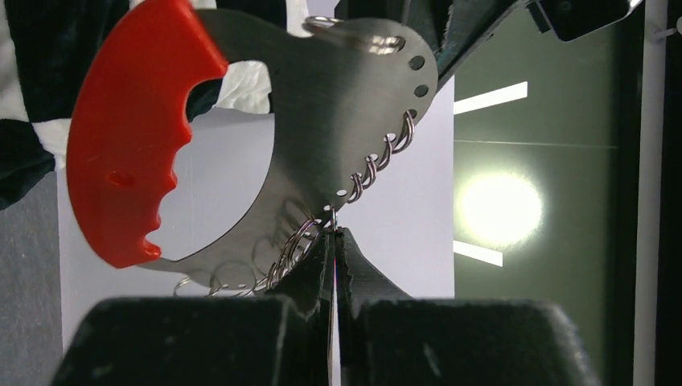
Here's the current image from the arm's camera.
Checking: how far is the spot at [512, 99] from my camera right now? Roughly 52.3 in.
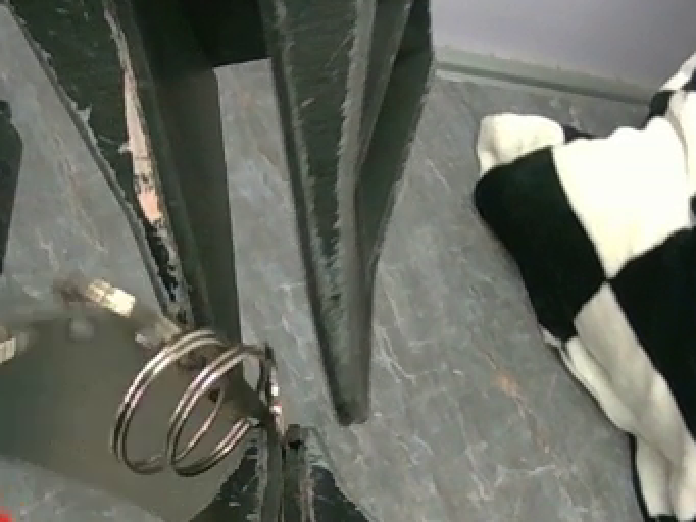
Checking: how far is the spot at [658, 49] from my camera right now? Roughly 34.2 in.
